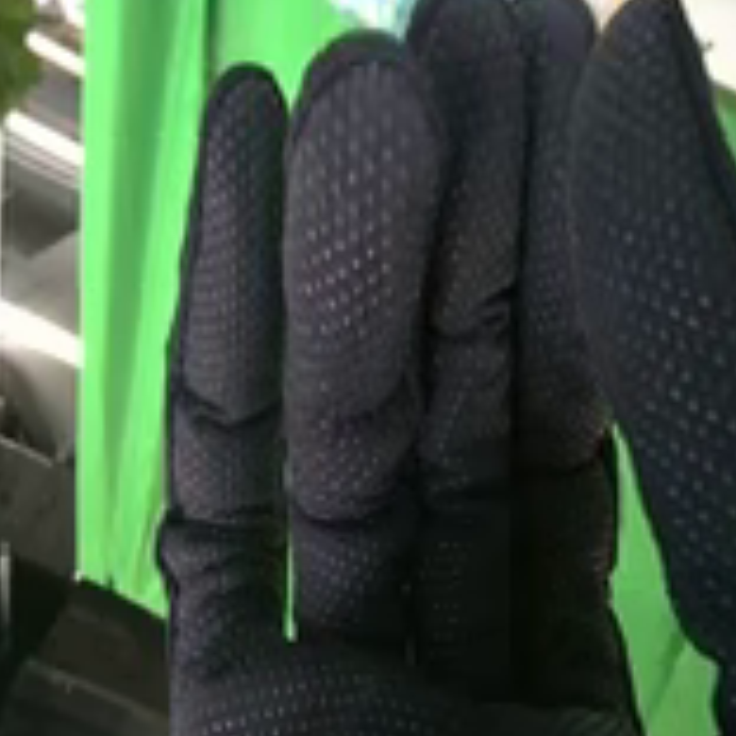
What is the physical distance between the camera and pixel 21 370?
10.148ft

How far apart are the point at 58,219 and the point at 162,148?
2873 millimetres

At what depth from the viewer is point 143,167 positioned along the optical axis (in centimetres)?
119.9

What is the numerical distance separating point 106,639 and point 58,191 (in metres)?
2.030

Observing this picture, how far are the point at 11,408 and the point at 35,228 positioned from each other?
828 millimetres

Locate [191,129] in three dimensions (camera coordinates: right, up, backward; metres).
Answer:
(-0.380, 0.290, -1.173)

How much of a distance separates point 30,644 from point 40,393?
102.0cm

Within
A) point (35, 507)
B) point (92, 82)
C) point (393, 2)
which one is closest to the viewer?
point (393, 2)

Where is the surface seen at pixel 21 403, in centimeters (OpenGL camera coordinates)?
(-192.2, -10.9, -307.3)

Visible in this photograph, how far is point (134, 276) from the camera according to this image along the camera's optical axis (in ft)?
4.086

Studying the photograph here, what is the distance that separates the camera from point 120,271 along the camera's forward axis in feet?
4.070

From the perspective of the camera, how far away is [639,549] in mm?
1249

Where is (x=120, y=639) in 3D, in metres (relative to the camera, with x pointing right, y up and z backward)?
(-1.032, -0.638, -2.295)

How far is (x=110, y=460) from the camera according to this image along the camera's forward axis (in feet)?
4.341

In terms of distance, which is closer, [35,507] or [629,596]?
[629,596]

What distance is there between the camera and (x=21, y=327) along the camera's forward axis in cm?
325.5

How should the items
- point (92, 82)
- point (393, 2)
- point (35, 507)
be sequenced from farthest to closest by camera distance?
1. point (35, 507)
2. point (92, 82)
3. point (393, 2)

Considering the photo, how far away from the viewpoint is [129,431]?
51.54 inches

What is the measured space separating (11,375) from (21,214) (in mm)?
777

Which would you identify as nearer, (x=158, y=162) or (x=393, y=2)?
(x=393, y=2)

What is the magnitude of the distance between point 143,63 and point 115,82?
2.40 inches

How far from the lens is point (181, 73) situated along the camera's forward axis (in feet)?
3.791

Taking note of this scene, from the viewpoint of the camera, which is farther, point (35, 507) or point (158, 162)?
point (35, 507)
